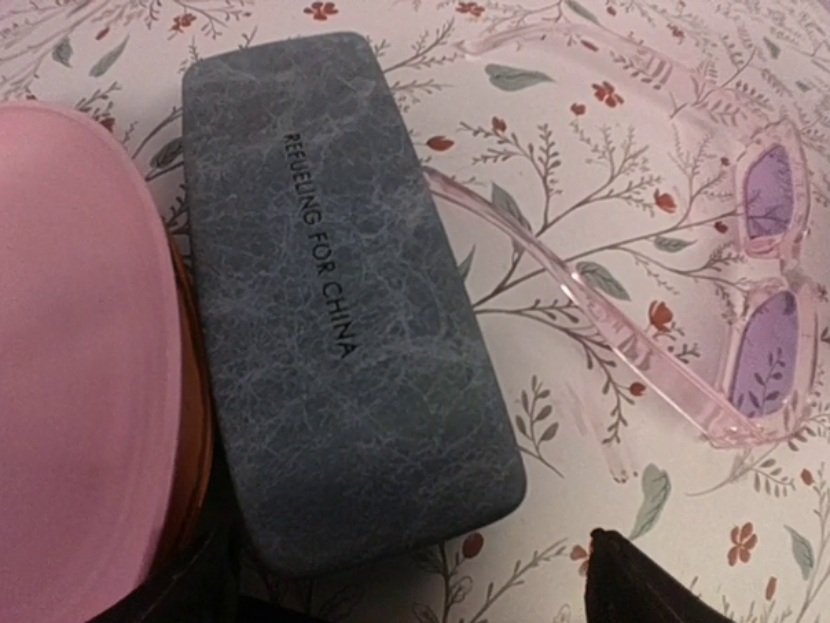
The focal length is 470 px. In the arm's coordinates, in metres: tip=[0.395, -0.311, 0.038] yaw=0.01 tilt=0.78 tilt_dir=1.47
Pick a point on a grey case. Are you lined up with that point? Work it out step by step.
Grey case: pixel (368, 436)
Where the gripper would land if lowered vertically: (411, 560)
Offset right in the picture ≈ -0.010 m
Offset up in the picture ≈ 0.027 m
Picture right, in the arm's axes = (cos(yaw), sin(yaw)) = (cos(0.01), sin(0.01)) = (1.000, 0.010)
Picture up, in the arm's axes = (-sin(yaw), cos(yaw)) = (-0.010, 1.000)
Move = offset right × picture right + offset up × picture up = -0.010 × (1.000, 0.010) + 0.027 × (-0.010, 1.000) = (-0.010, 0.027) m
Target = tip + move = (0.395, -0.311) + (-0.010, 0.027) = (0.385, -0.284) m
Distance to move = √((-0.010)² + 0.027²) = 0.029 m
Lined up (within 0.02 m)? 0.029 ≥ 0.02, so no
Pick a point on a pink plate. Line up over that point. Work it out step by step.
Pink plate: pixel (76, 305)
Where the gripper would land if lowered vertically: (411, 560)
Offset right in the picture ≈ -0.099 m
Offset up in the picture ≈ 0.061 m
Picture right, in the arm's axes = (cos(yaw), sin(yaw)) = (cos(0.01), sin(0.01)) = (1.000, 0.010)
Picture up, in the arm's axes = (-sin(yaw), cos(yaw)) = (-0.010, 1.000)
Move = offset right × picture right + offset up × picture up = -0.099 × (1.000, 0.010) + 0.061 × (-0.010, 1.000) = (-0.100, 0.060) m
Target = tip + move = (0.395, -0.311) + (-0.100, 0.060) = (0.295, -0.251) m
Distance to move = √((-0.100)² + 0.060²) = 0.117 m
Already lined up (within 0.02 m)? 0.117 ≥ 0.02, so no
